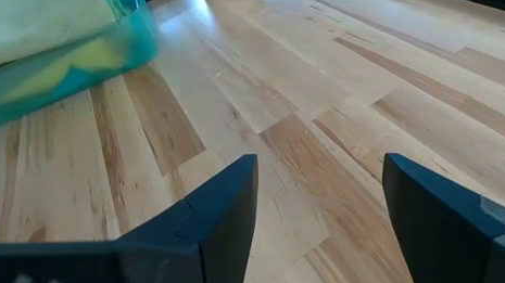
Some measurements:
How far must I translate sideways so my jaws align with the cloth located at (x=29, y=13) (mm)? Use signs: + is right.

-303

what is distance of the cloth to the camera
Use mm.

390

Would the jaws have to travel up or down in the wrist-cam image to be aimed directly at the cloth?

up

